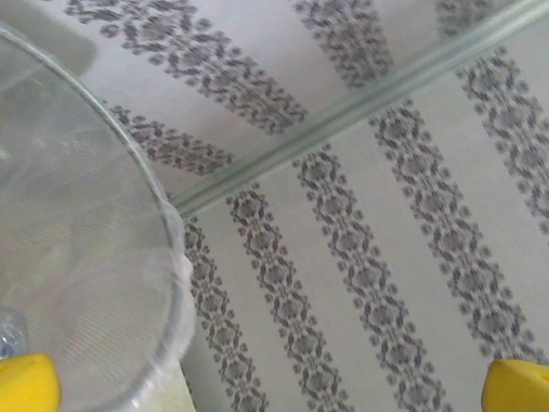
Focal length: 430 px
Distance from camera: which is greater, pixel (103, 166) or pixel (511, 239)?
pixel (511, 239)

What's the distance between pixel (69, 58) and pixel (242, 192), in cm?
39.8

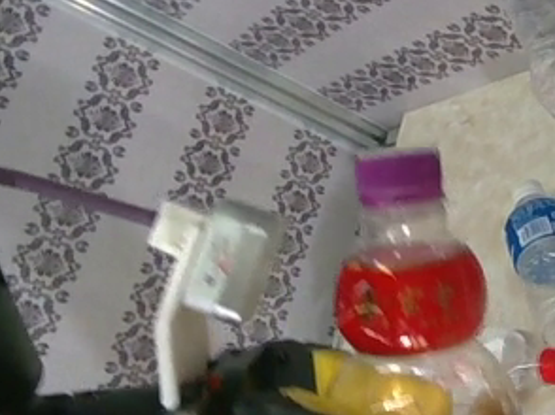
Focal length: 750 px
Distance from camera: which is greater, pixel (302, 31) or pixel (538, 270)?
pixel (302, 31)

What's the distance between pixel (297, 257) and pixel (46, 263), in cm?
31.2

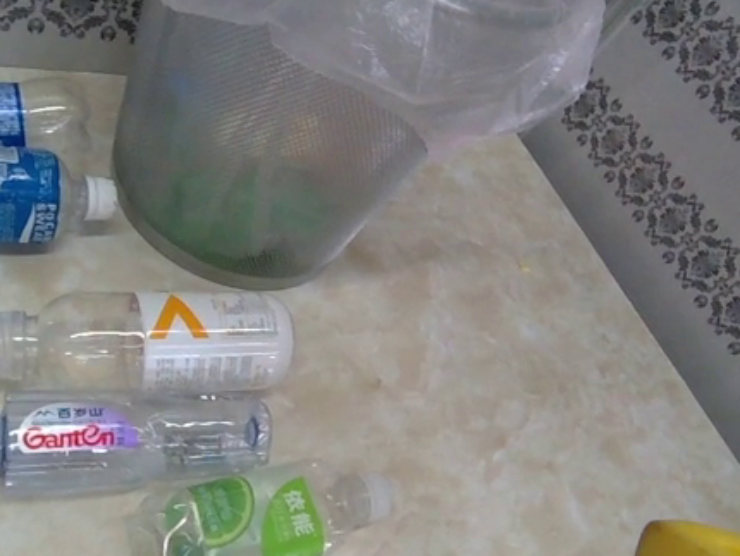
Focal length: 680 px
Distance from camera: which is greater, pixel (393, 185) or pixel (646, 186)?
pixel (646, 186)

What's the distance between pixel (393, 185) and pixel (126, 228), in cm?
20.7

